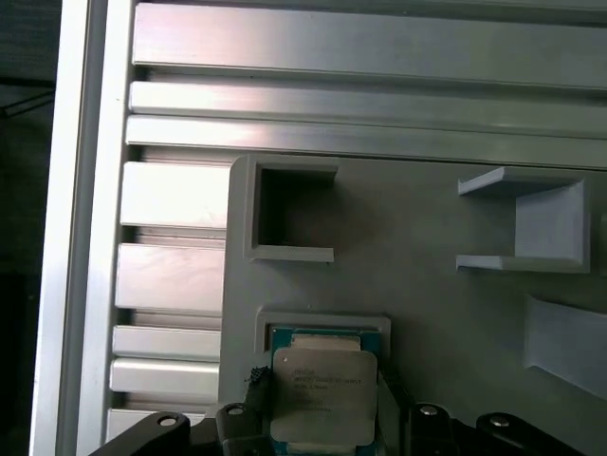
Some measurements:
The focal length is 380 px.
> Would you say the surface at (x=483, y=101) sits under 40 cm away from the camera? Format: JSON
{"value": true}
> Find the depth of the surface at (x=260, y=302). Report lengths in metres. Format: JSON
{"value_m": 0.173}
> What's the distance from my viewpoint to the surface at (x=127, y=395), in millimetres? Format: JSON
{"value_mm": 182}
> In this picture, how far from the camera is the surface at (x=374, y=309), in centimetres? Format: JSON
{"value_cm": 17.3}
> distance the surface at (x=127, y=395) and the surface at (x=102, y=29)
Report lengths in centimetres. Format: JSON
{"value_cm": 18.2}
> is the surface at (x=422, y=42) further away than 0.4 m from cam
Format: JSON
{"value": false}
